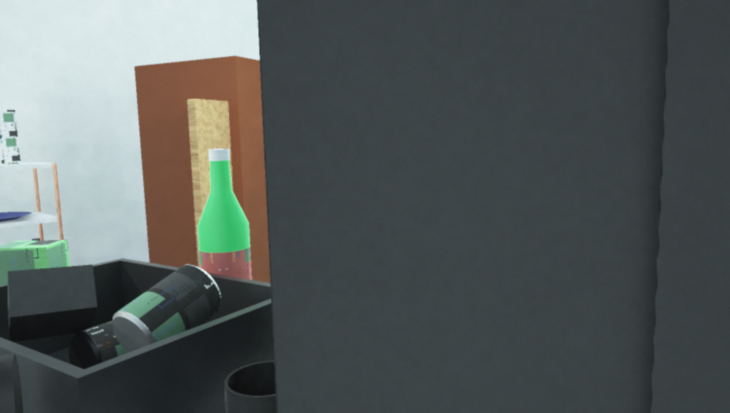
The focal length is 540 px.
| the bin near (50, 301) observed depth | 629 mm. |
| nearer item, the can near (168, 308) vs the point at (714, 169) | The point at (714, 169). |
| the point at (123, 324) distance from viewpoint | 614 mm. |
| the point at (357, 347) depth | 361 mm. |
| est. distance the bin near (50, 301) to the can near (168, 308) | 139 mm. |
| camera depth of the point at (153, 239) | 2611 mm. |
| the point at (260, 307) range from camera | 632 mm. |
